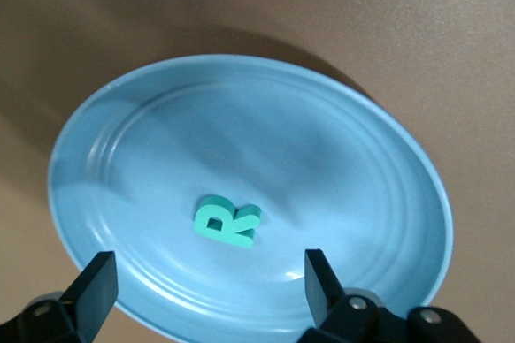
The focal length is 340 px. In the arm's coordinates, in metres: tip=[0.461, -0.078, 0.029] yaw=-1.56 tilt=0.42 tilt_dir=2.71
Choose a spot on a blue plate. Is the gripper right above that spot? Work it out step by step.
Blue plate: pixel (126, 140)
Going straight down, the gripper lands at: (220, 225)
Error right in the image ≈ -0.048 m
Error up in the image ≈ 0.047 m
Image right, in the arm's axes = (cos(yaw), sin(yaw)) = (cos(-1.56), sin(-1.56)) = (0.011, -1.000)
Image up, in the arm's axes = (-sin(yaw), cos(yaw)) = (1.000, 0.011)
Move = error right × image right + error up × image up = -0.048 × (0.011, -1.000) + 0.047 × (1.000, 0.011) = (0.046, 0.049) m
Target = tip + move = (0.461, -0.078) + (0.046, 0.049) = (0.507, -0.029) m
Distance to move = √(0.046² + 0.049²) = 0.067 m
Lined up (within 0.02 m)? 0.067 ≥ 0.02, so no
